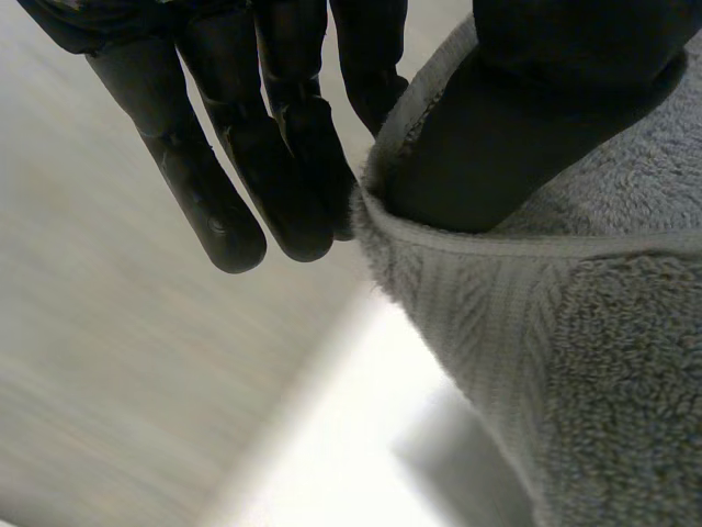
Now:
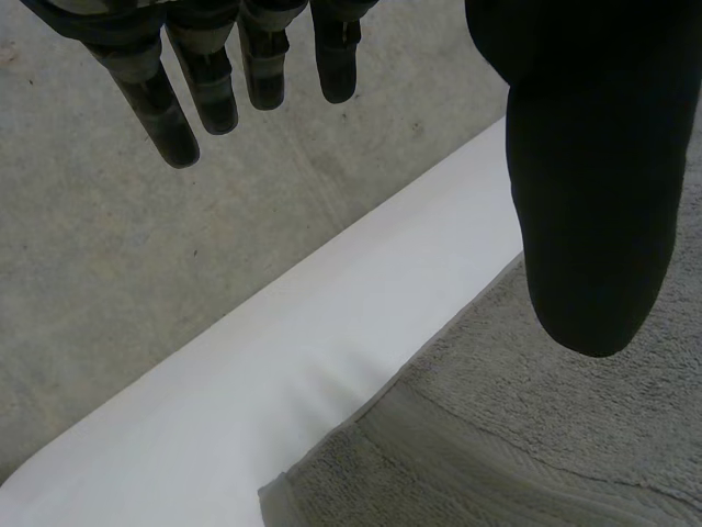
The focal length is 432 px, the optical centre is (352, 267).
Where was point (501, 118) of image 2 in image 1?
hidden
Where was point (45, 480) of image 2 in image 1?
out of view
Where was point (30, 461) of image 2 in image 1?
out of view
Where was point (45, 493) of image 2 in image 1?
out of view
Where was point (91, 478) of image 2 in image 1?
out of view
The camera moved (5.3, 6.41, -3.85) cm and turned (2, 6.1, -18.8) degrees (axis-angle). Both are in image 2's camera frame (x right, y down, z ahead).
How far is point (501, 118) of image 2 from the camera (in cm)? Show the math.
Same point in image 1: hidden, so can't triangulate
Depth ≈ 81.8 cm
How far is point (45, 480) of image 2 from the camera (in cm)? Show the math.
Same point in image 1: out of view, so can't triangulate
Depth ≈ 46.5 cm
